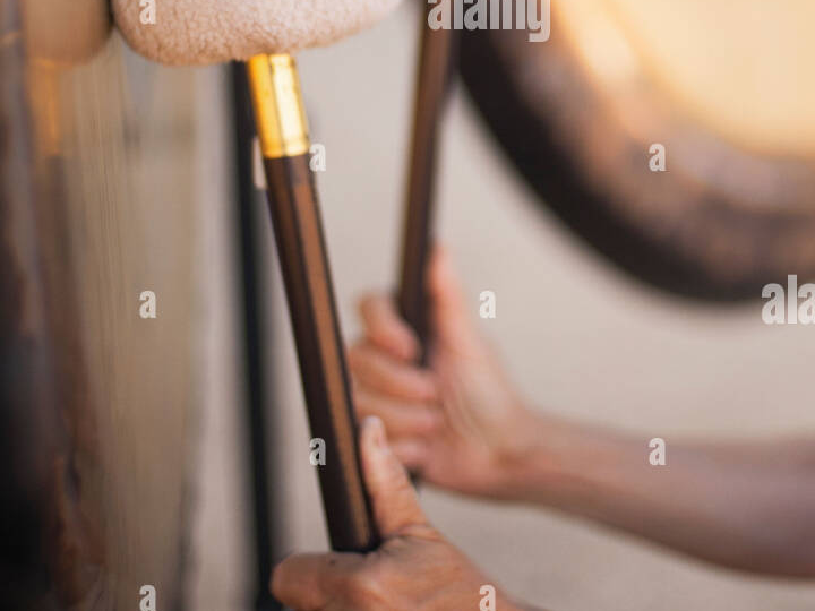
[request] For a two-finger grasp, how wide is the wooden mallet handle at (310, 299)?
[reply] 1.9 centimeters
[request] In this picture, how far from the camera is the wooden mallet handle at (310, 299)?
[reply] 72.9 centimeters
